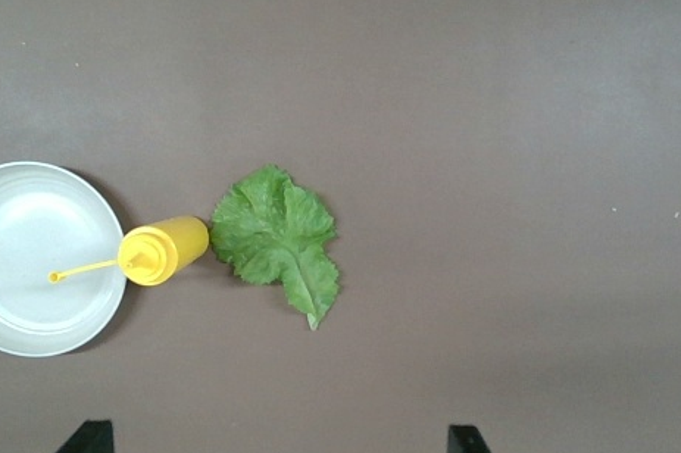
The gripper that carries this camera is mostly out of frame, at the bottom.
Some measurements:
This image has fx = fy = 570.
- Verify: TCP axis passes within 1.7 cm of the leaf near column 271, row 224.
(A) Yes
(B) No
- (B)
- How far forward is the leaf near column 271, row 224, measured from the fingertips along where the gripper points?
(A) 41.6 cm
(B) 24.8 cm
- (A)
